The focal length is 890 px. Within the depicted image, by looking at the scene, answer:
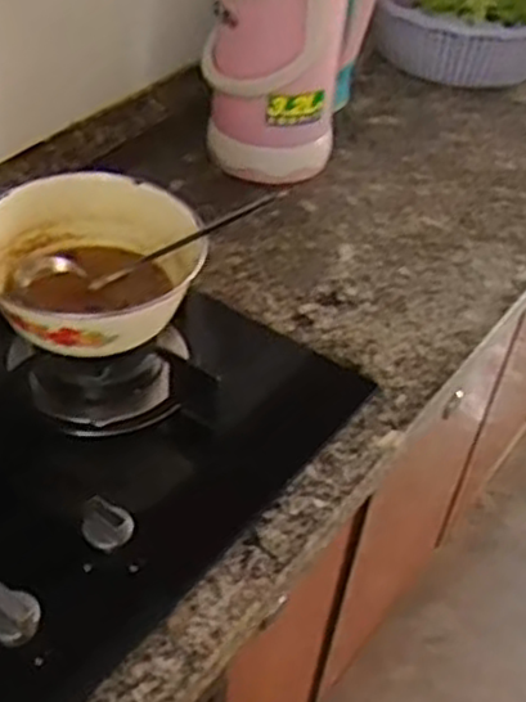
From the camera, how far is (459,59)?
4.595 ft

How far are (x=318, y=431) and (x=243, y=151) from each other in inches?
17.75

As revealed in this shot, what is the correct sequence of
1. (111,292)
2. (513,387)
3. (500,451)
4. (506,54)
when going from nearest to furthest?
(111,292)
(506,54)
(500,451)
(513,387)

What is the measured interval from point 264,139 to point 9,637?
28.57 inches

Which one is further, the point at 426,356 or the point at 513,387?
the point at 513,387

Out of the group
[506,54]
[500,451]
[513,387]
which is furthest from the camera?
[513,387]

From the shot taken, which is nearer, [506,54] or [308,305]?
[308,305]

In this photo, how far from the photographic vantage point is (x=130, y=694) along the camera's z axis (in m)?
0.62

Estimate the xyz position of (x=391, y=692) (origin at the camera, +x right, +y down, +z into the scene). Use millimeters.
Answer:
(215, 570, 1466)

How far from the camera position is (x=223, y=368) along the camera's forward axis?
141.7 centimetres

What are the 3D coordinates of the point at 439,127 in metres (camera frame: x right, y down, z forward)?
(0.259, -0.329, 1.370)

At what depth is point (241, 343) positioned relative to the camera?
138.5 cm

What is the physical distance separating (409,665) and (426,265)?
0.80m

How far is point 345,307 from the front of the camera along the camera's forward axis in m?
0.99

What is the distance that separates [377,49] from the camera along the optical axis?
1470 millimetres

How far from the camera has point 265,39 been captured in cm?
106.2

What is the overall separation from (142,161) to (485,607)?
1.06 m

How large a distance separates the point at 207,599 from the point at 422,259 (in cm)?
54.3

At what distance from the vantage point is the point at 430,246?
1.10m

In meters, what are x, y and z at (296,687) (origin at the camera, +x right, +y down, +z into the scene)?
(0.047, 0.470, 1.220)

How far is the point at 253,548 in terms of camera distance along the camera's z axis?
73.1 cm

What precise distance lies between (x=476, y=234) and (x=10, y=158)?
57.4 cm

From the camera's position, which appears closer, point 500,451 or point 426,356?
point 426,356
